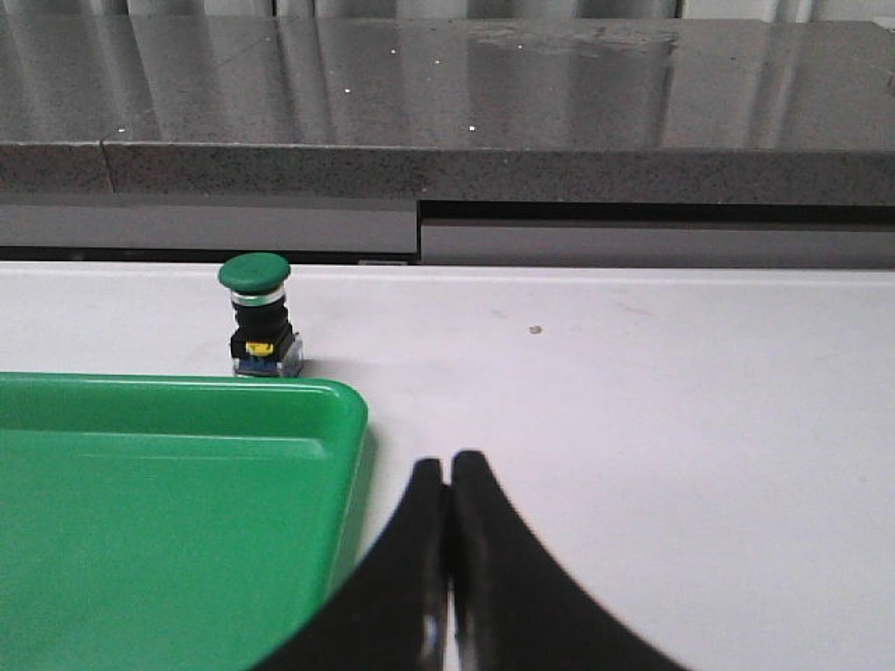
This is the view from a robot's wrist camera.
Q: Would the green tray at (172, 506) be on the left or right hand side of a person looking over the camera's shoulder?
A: left
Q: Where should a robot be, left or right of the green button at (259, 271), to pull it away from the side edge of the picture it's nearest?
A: right
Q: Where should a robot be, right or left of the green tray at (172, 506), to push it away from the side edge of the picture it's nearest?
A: left
